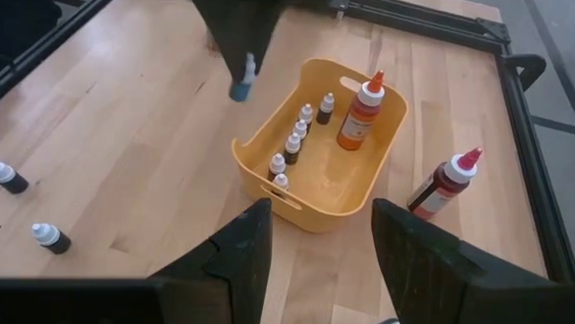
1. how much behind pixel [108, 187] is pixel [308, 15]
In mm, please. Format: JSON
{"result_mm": 256}
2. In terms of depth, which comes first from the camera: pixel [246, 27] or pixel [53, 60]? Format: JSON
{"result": "pixel [246, 27]"}
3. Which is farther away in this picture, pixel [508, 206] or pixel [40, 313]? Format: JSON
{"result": "pixel [508, 206]"}
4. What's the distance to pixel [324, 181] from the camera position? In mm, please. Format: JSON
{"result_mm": 397}
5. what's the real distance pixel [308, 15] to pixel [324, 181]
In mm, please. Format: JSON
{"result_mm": 377}
